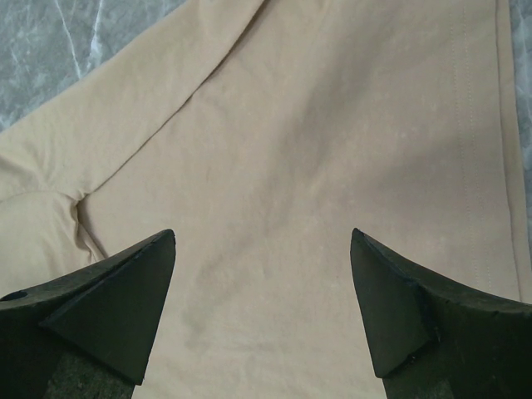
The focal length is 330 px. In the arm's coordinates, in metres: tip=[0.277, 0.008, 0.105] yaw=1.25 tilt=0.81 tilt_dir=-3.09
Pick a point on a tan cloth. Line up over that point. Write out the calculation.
Tan cloth: pixel (279, 125)
Going straight down, the gripper lands at: (314, 206)
Offset right in the picture ≈ -0.027 m
Offset up in the picture ≈ 0.059 m
Picture right, in the arm's axes = (cos(yaw), sin(yaw)) = (cos(1.25), sin(1.25)) = (0.315, 0.949)
Picture up, in the arm's axes = (-sin(yaw), cos(yaw)) = (-0.949, 0.315)
Move = offset right * picture right + offset up * picture up = -0.027 * (0.315, 0.949) + 0.059 * (-0.949, 0.315) = (-0.064, -0.007) m
Target = tip + move = (0.277, 0.008) + (-0.064, -0.007) = (0.213, 0.001) m
Length of the move = sqrt((-0.064)^2 + (-0.007)^2) = 0.064 m
Lined up to begin with (within 0.02 m)? 0.064 >= 0.02, so no
